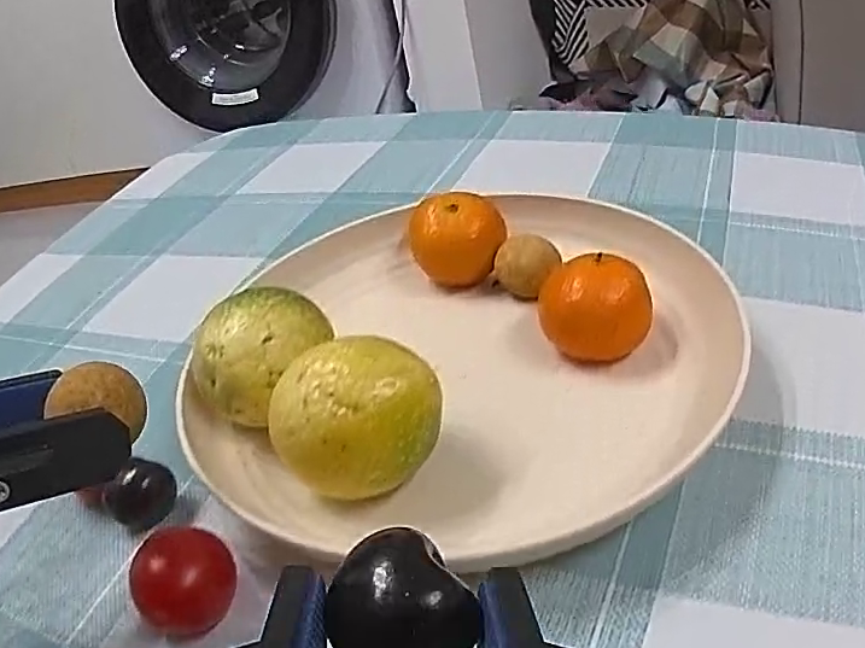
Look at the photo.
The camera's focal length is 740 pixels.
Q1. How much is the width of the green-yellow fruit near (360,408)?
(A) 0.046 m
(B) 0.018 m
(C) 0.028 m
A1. (A) 0.046 m

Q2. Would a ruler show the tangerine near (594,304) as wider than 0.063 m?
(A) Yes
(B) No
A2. (B) No

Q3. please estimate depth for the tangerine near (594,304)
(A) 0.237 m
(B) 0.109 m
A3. (A) 0.237 m

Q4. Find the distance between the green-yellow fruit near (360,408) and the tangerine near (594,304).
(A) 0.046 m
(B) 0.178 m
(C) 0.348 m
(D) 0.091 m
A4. (D) 0.091 m

